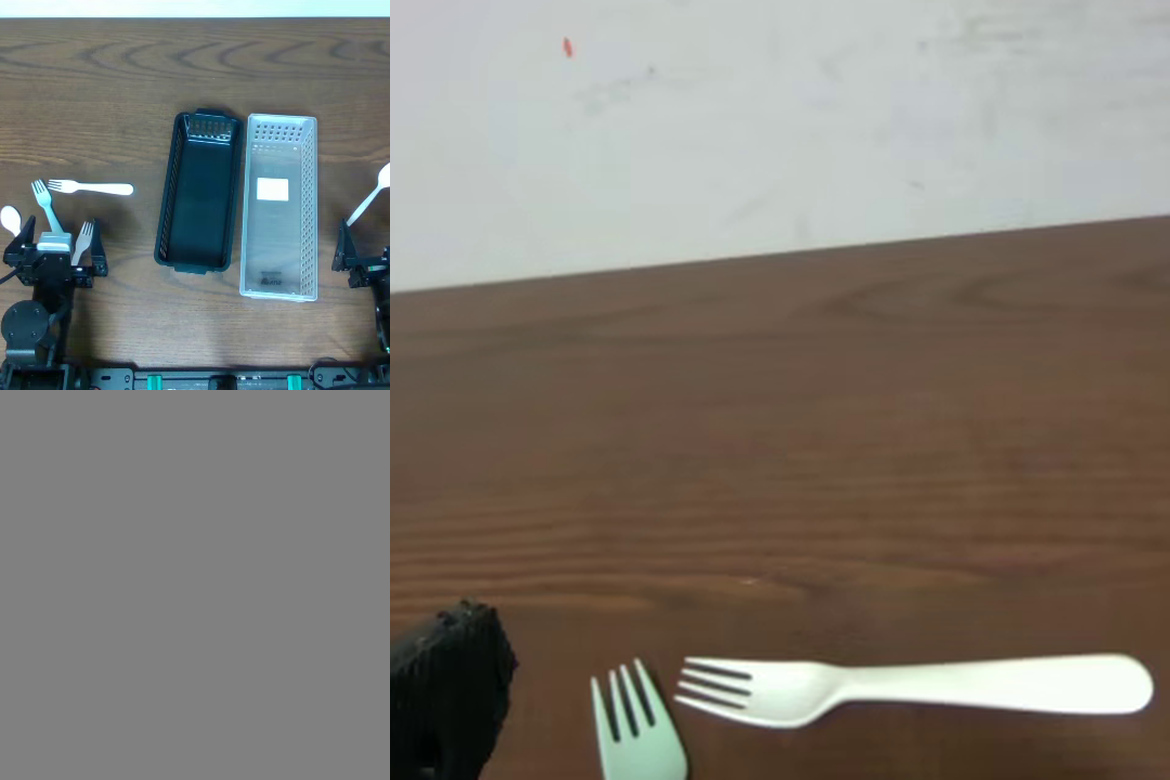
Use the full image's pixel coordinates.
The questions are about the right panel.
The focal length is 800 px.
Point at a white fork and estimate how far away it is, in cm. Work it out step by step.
Pixel: (916, 688)
Opposite edges: (677, 693), (1153, 688)
Size in pixels = sqrt((1153 - 677)**2 + (693 - 688)**2) = 476 px
Real size ~ 16.6 cm
Depth = focal length * real size / size in pixels = 800 * 16.6 / 476 = 27.9 cm
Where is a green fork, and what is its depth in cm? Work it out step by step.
Pixel: (641, 747)
Opposite edges: (596, 742), (676, 728)
Size in pixels = sqrt((676 - 596)**2 + (742 - 728)**2) = 81 px
Real size ~ 2.8 cm
Depth = focal length * real size / size in pixels = 800 * 2.8 / 81 = 27.7 cm
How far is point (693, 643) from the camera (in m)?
0.306
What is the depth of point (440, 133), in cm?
54.7
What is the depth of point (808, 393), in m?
0.445
